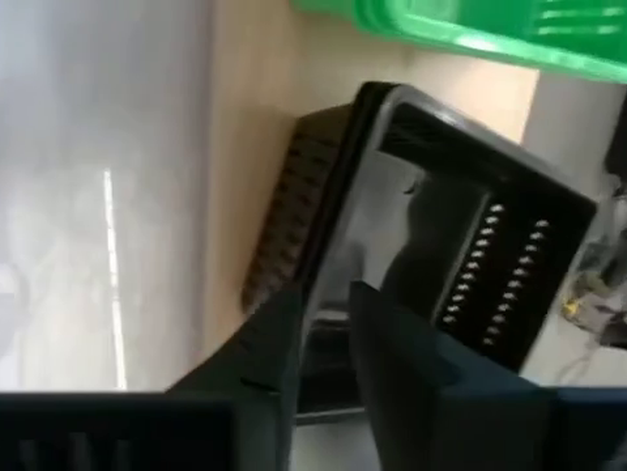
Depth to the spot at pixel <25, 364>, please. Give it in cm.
It's 19.8 centimetres away.
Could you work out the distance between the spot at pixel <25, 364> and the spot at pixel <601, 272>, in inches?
Roughly 116.5 inches in a straight line.
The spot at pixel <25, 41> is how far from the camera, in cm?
The depth is 15.5 centimetres.
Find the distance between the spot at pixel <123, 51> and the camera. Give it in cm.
The depth is 17.4 centimetres.
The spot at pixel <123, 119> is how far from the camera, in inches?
Estimated at 7.2 inches.
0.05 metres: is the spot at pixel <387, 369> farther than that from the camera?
yes
